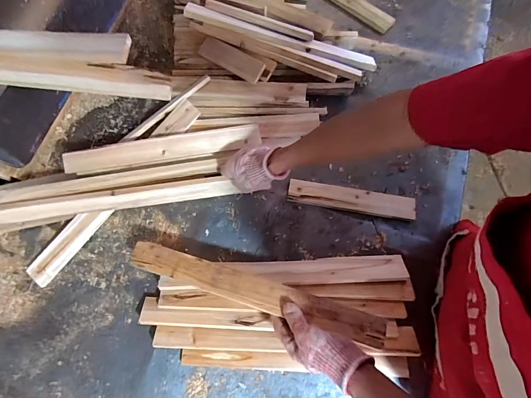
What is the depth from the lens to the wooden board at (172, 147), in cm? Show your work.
Edges: (62, 164), (258, 133)
Real span across the line of sight ≈ 42.1 cm
Span in the image = √((258 − 62)² + (164 − 133)²) = 198 px
Focal length ≈ 310 px
Depth = focal length × real span / span in the image = 310 × 42.1 / 198 = 65.9 cm
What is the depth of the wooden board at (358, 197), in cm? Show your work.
Edges: (287, 189), (415, 210)
Real span across the line of sight ≈ 28.2 cm
Span in the image = √((415 − 287)² + (210 − 189)²) = 130 px
Depth = focal length × real span / span in the image = 310 × 28.2 / 130 = 67.2 cm
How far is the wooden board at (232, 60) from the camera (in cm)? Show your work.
Edges: (200, 45), (261, 75)
Real span across the line of sight ≈ 15.9 cm
Span in the image = √((261 − 200)² + (75 − 45)²) = 68 px
Depth = focal length × real span / span in the image = 310 × 15.9 / 68 = 72.5 cm
